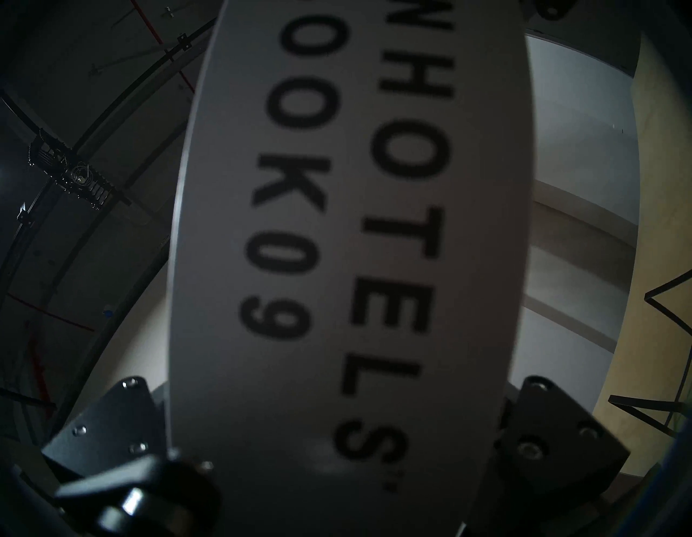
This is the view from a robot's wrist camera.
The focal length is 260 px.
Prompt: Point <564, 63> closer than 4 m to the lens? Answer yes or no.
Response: yes

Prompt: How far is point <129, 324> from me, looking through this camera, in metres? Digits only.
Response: 1.79

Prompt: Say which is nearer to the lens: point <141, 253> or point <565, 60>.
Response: point <565, 60>

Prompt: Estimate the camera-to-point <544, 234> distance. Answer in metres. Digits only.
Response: 1.45

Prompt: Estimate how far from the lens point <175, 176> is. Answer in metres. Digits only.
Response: 3.39

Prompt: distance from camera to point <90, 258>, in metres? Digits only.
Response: 2.81

